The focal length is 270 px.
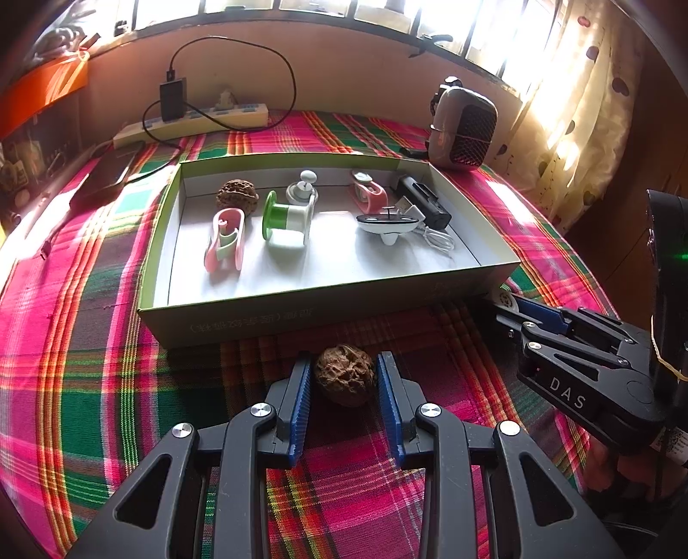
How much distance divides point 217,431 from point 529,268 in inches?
11.82

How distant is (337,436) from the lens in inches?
4.35

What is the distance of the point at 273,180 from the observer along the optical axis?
0.694 feet

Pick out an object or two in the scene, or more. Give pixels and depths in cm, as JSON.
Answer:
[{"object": "open box", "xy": [327, 308], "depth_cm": 12.8}, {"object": "wrinkled brown walnut", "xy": [344, 379], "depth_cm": 10.7}]

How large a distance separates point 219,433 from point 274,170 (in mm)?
202

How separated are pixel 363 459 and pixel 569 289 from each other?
30.4cm

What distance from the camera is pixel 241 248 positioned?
15.4cm

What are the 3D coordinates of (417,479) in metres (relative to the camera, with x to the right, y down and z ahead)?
(0.036, 0.090, 0.101)

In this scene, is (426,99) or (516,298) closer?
(516,298)

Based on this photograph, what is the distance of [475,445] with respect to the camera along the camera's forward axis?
65 millimetres

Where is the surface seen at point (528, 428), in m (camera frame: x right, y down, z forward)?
(0.119, 0.088, 0.124)

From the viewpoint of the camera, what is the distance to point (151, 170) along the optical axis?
22.0 centimetres

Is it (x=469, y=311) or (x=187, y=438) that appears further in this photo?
(x=469, y=311)

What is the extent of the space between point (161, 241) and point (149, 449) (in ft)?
0.370

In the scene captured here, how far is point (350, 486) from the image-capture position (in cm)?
9.6

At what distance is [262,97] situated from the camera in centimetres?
38.7

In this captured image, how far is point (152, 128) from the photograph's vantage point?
0.257m
